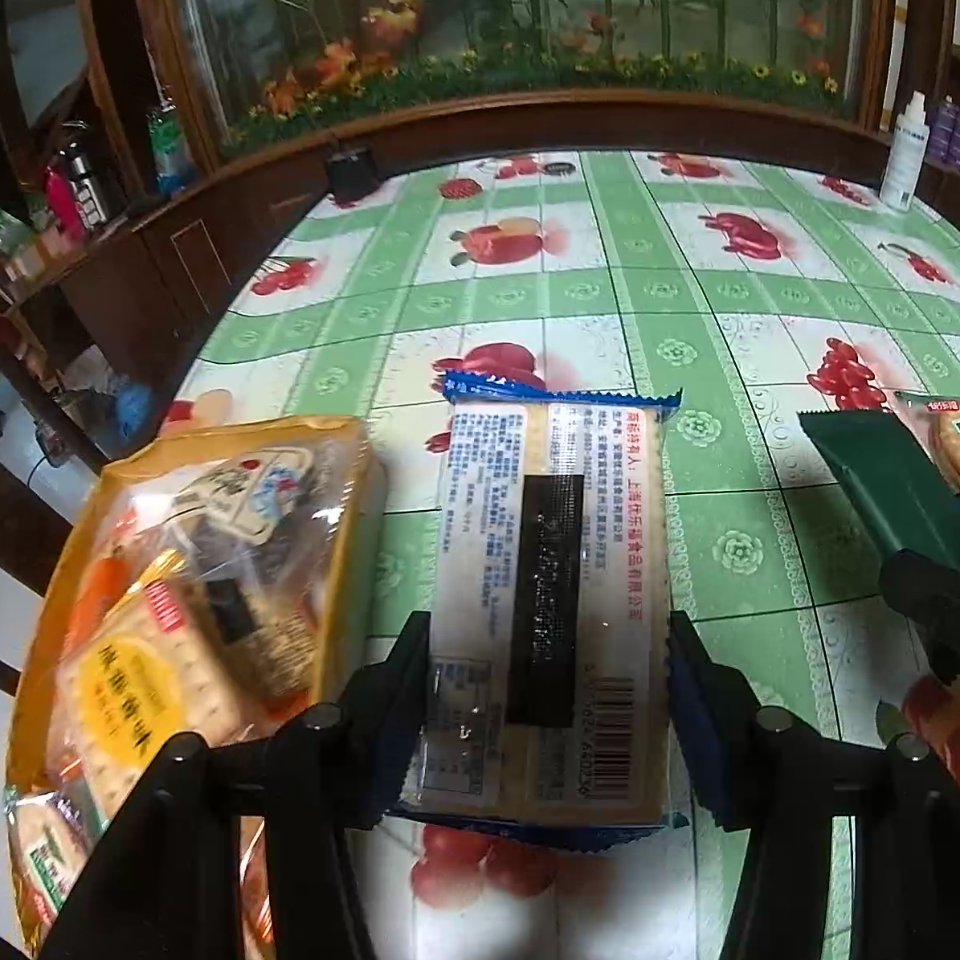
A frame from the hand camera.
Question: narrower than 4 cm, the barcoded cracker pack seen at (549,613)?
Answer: nope

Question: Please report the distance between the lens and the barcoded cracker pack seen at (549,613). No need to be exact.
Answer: approx. 11 cm

